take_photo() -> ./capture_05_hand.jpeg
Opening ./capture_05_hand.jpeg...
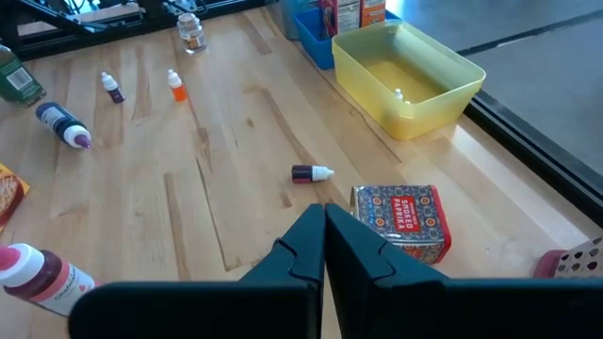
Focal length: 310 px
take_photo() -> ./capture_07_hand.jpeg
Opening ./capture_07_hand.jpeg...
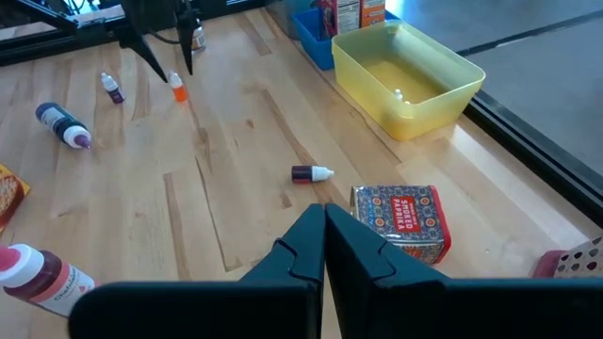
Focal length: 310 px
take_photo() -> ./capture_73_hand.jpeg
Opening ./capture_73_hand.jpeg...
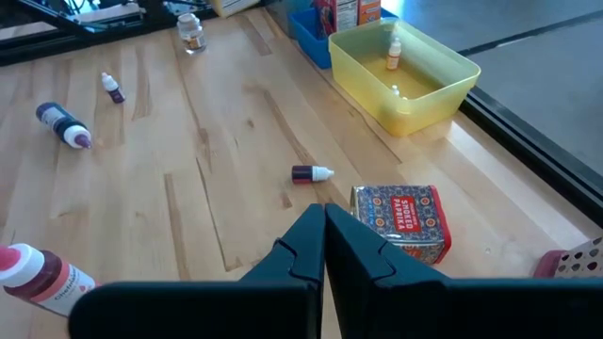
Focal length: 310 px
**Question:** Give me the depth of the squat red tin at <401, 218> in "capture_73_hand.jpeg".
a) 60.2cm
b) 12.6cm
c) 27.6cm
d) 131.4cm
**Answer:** c)

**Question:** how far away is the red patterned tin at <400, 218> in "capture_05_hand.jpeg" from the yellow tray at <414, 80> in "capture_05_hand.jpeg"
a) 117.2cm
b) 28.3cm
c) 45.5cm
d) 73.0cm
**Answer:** b)

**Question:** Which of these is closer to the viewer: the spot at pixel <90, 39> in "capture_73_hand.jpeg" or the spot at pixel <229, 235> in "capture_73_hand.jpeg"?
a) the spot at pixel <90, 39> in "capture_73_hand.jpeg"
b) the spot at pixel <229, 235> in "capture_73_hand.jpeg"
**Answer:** b)

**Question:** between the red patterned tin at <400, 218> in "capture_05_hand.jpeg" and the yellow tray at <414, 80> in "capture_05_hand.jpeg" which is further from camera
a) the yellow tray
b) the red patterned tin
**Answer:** a)

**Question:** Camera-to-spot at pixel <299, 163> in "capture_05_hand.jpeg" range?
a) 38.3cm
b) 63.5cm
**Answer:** a)

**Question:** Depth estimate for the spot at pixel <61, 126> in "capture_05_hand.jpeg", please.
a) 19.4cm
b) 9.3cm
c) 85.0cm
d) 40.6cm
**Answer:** d)

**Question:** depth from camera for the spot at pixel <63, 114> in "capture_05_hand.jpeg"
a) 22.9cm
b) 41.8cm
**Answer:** b)

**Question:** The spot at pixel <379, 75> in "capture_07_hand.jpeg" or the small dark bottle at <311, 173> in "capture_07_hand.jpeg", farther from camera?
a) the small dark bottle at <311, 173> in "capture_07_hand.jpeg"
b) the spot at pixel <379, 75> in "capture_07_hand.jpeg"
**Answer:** b)

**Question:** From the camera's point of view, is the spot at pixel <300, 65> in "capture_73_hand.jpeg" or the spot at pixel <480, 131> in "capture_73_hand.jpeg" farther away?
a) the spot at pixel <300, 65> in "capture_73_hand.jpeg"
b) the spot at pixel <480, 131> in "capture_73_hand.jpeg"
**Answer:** a)

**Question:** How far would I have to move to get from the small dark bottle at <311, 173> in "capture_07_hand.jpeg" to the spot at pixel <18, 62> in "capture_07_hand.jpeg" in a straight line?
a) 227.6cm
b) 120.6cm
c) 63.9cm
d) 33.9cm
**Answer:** c)

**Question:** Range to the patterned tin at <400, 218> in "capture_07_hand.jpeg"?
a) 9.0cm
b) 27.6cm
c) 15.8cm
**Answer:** b)

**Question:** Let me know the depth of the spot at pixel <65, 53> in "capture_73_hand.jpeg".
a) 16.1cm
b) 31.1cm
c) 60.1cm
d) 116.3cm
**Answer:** c)

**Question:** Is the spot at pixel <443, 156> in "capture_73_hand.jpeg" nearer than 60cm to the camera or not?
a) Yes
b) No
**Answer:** a)

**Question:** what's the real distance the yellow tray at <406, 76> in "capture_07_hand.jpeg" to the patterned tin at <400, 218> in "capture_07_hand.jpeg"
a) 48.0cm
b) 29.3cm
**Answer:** b)

